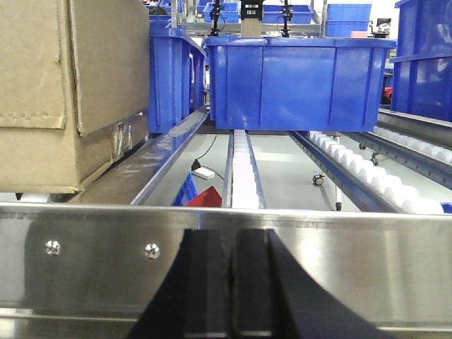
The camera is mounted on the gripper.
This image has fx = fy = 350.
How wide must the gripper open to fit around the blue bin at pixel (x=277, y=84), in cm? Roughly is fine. 17 centimetres, roughly.
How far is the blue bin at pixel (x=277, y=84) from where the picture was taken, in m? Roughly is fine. 0.69 metres from the camera.
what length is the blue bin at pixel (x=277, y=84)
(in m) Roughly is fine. Around 0.33 metres, longest side.
